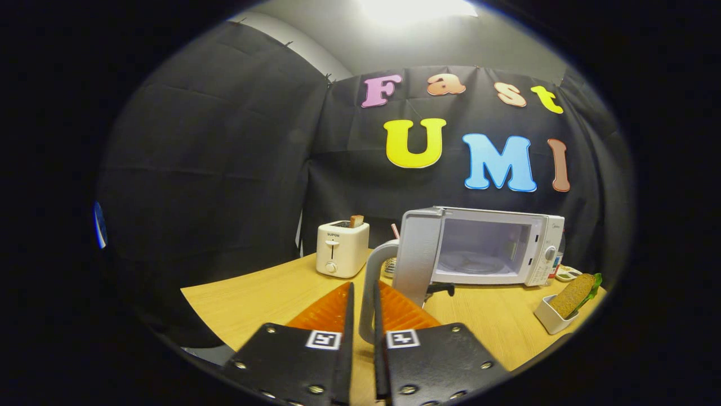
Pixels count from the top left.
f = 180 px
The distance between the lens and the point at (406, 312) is 4 in.
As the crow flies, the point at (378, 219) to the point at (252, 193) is 24 in.
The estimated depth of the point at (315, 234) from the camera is 39 in.
